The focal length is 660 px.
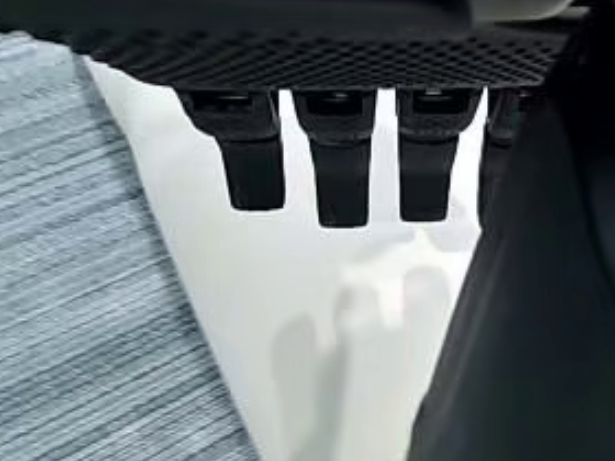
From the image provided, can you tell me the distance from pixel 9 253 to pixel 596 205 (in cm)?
77.7

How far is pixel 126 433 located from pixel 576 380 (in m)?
0.691

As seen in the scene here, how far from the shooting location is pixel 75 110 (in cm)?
80.0

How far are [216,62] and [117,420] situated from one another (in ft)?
2.204

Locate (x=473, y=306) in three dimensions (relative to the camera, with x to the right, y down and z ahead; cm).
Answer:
(1.9, 0.9, 7.5)

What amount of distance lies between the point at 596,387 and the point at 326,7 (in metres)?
0.045

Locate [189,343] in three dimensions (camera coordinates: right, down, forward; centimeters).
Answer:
(-11.6, 11.3, 72.1)

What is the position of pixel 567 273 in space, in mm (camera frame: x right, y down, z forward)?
(24, 4, 60)

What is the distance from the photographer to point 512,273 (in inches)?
2.65

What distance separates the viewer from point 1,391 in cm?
71.6

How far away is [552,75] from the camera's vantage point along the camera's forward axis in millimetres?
65

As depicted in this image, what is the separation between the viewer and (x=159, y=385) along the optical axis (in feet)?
2.333

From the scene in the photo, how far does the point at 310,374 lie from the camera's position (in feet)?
0.805

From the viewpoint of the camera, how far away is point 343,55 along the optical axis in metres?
0.081

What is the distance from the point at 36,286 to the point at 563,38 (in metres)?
0.746

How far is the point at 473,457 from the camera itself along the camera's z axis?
0.248 feet

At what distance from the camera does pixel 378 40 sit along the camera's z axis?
7.4 centimetres

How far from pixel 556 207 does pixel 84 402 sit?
2.327 ft
